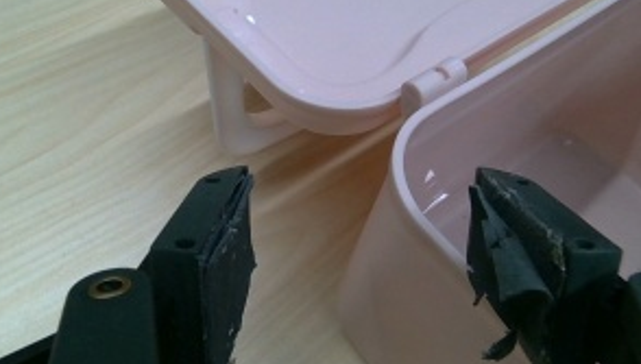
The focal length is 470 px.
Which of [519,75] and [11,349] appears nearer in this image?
[519,75]

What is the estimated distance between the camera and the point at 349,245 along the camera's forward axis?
0.25 meters

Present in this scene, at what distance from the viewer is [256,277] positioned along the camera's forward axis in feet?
0.76

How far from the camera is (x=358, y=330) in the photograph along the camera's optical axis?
0.20 m

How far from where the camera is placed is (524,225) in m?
0.08

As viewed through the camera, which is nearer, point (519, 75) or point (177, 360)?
point (177, 360)

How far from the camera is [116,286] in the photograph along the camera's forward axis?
0.234 feet

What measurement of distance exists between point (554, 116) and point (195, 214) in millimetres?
256

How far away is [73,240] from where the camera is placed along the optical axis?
230 millimetres

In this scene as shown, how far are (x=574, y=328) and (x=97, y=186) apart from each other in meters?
0.23

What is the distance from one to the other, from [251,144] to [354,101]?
11.0cm

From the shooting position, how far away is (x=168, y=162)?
259 millimetres

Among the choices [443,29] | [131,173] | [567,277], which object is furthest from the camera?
[131,173]

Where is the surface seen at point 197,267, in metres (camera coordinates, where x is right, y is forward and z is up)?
(-0.019, 0.072, -0.013)

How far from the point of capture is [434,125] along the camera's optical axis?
143 millimetres

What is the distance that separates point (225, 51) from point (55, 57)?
17.7cm

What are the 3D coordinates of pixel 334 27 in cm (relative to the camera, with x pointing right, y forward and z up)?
(0.6, 19.7, 6.4)

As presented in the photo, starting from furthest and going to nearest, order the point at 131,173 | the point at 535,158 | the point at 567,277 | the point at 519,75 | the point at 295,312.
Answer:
the point at 535,158 > the point at 131,173 > the point at 295,312 > the point at 519,75 > the point at 567,277

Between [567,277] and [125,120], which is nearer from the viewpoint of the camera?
[567,277]

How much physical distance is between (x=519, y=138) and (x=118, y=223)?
0.735ft

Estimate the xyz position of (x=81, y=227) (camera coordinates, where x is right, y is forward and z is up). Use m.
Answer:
(-0.118, 0.234, -0.023)

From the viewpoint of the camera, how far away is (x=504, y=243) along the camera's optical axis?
84 mm

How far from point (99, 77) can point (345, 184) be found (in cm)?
16.1
